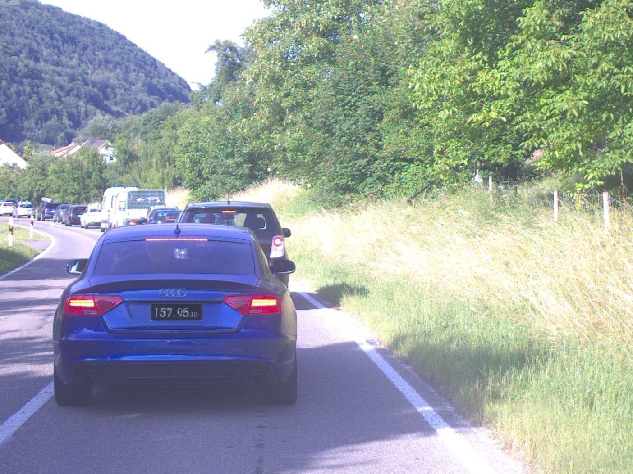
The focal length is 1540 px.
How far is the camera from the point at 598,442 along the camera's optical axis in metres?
9.41

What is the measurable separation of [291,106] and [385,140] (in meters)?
12.0

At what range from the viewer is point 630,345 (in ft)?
45.6

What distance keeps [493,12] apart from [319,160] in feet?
111

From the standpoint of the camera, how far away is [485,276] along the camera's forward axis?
21.8 m

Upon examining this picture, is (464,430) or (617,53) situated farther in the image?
(617,53)

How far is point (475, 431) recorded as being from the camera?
1081 centimetres

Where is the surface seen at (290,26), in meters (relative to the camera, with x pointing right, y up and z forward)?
(-1.08, 8.53, 63.01)

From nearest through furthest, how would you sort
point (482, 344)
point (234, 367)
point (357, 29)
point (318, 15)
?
point (234, 367)
point (482, 344)
point (357, 29)
point (318, 15)

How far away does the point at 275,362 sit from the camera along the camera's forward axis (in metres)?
10.8

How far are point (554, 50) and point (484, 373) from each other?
1572 centimetres

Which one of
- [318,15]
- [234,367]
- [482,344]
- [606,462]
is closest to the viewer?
[606,462]

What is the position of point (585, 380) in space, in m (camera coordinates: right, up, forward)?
(2.06, -1.09, 11.85)

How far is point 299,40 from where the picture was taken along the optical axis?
61412mm

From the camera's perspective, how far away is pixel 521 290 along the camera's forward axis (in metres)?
19.0

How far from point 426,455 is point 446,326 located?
847 cm

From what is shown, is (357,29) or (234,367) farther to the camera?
(357,29)

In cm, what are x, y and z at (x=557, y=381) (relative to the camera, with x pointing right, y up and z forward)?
(189, -113, 1213)

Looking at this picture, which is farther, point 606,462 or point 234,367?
point 234,367

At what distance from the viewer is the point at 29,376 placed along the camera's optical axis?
45.1 ft

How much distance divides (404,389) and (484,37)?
693 inches

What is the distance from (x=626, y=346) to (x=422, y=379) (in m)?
1.86

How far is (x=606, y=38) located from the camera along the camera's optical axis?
87.3ft
